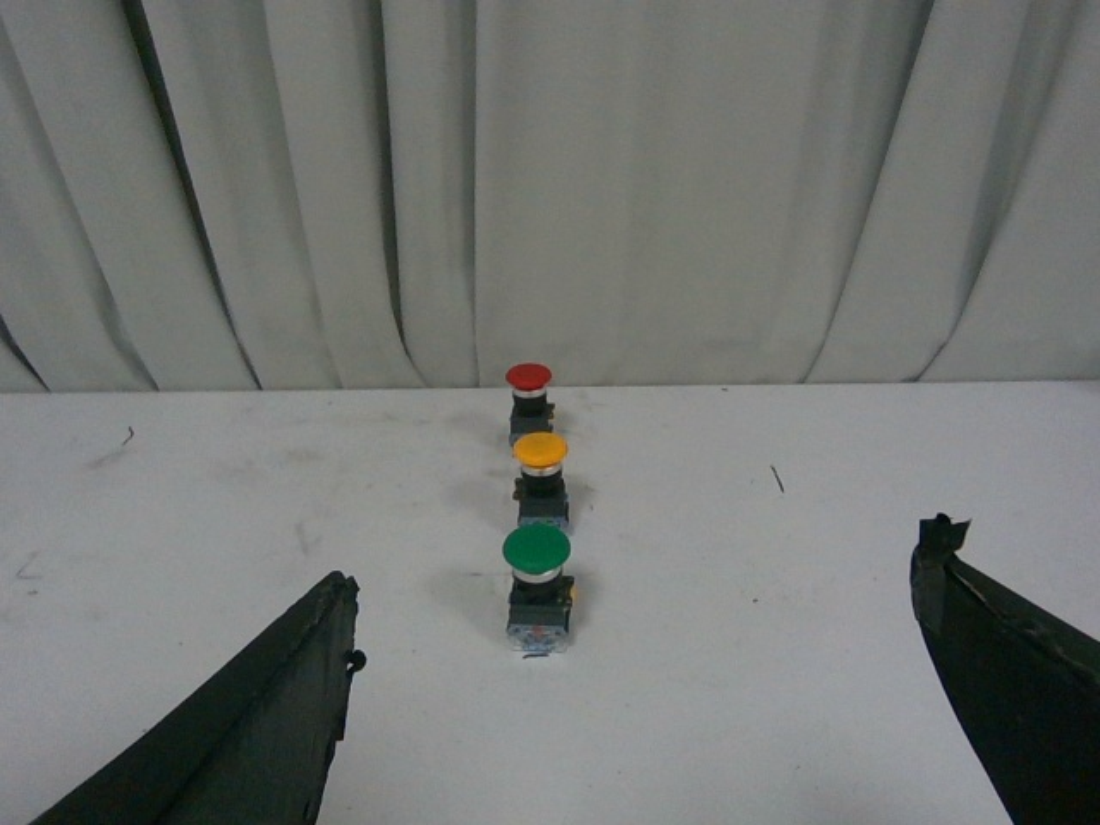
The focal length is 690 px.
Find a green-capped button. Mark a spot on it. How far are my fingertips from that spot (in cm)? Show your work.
Where the fingertips would meet: pixel (604, 574), depth ≈ 10.0 cm
Green-capped button: pixel (537, 549), depth ≈ 38.4 cm
Ahead = object depth - fingertip depth = 38.4 - 10.0 = 28.4 cm
Right of the fingertips ≈ -1.6 cm
Down from the fingertips ≈ 4.9 cm
Straight-line distance = √(ahead² + right² + down²) = √(28.4² + (-1.6)² + 4.9²) = 28.9 cm
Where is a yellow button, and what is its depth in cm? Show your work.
Pixel: (537, 451)
Edges: (514, 451), (566, 451)
Apparent size = 566 - 514 = 52 px
True size ≈ 3.5 cm
Depth = focal length × true size / apparent size = 690 × 3.5 / 52 = 46.4 cm
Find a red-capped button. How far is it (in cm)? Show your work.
Pixel: (525, 377)
Edges: (506, 377), (550, 377)
Apparent size = 550 - 506 = 44 px
True size ≈ 3.7 cm
Depth = focal length × true size / apparent size = 690 × 3.7 / 44 = 58.0 cm
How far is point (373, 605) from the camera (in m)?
0.46
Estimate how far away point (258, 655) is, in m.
0.08
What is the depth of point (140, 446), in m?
0.63
